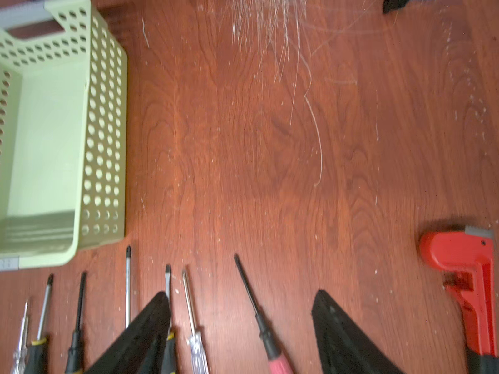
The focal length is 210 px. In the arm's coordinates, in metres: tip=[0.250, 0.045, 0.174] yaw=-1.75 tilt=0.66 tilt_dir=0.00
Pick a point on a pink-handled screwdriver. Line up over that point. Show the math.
Pink-handled screwdriver: pixel (278, 362)
Spot straight below the gripper: (265, 256)
Gap right in the picture ≈ 0.014 m
Gap up in the picture ≈ -0.101 m
Picture right, in the arm's axes = (cos(yaw), sin(yaw)) = (cos(-1.75), sin(-1.75)) = (-0.178, -0.984)
Picture up, in the arm's axes = (-sin(yaw), cos(yaw)) = (0.984, -0.178)
Move = gap right × picture right + gap up × picture up = 0.014 × (-0.178, -0.984) + (-0.101) × (0.984, -0.178) = (-0.102, 0.004) m
Goal = tip + move = (0.250, 0.045) + (-0.102, 0.004) = (0.148, 0.049) m
Distance to move = √((-0.102)² + 0.004²) = 0.102 m
Lined up before moving (within 0.02 m)? 0.102 ≥ 0.02, so no
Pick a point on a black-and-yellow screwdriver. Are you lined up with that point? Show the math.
Black-and-yellow screwdriver: pixel (39, 355)
Spot straight below the gripper: (265, 256)
Gap right in the picture ≈ -0.284 m
Gap up in the picture ≈ -0.120 m
Picture right, in the arm's axes = (cos(yaw), sin(yaw)) = (cos(-1.75), sin(-1.75)) = (-0.178, -0.984)
Picture up, in the arm's axes = (-sin(yaw), cos(yaw)) = (0.984, -0.178)
Move = gap right × picture right + gap up × picture up = -0.284 × (-0.178, -0.984) + (-0.120) × (0.984, -0.178) = (-0.068, 0.301) m
Goal = tip + move = (0.250, 0.045) + (-0.068, 0.301) = (0.182, 0.346) m
Distance to move = √((-0.068)² + 0.301²) = 0.309 m
Lined up (within 0.02 m)? 0.309 ≥ 0.02, so no
